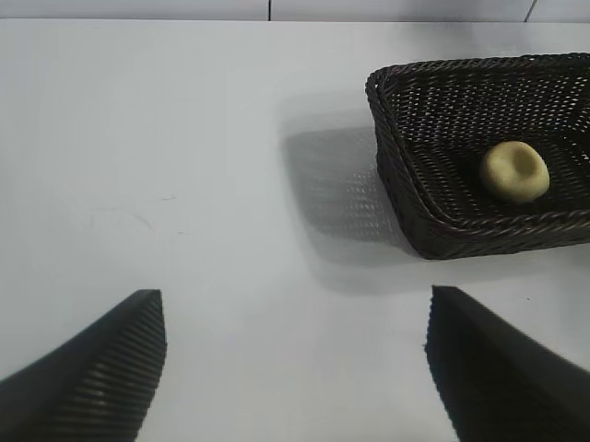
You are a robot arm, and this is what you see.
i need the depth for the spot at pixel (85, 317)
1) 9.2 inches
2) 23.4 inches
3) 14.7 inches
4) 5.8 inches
3
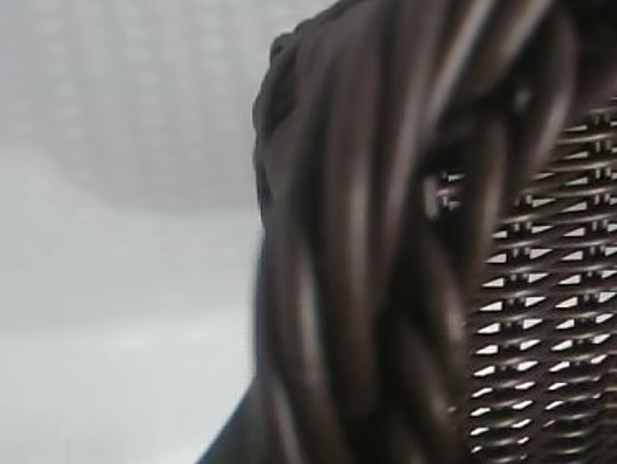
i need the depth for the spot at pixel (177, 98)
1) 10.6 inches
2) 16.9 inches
1
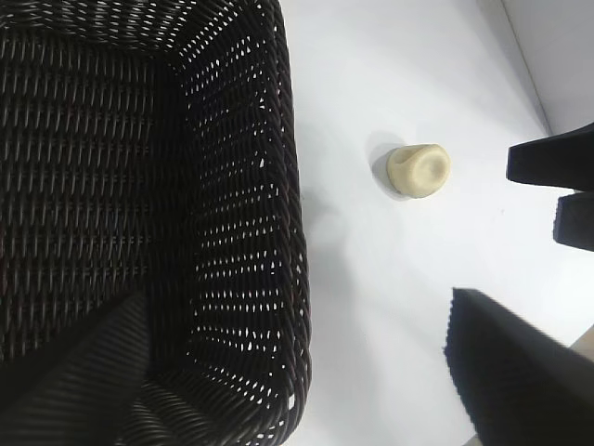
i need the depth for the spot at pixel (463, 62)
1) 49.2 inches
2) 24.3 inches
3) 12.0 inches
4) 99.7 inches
2
